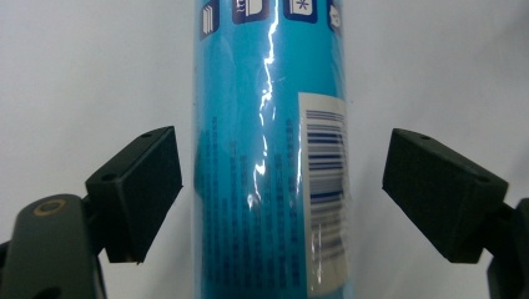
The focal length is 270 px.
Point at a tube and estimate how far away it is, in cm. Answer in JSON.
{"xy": [268, 155], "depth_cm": 8.1}
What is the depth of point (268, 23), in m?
0.08
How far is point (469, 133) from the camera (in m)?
0.14
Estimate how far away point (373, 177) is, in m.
0.14
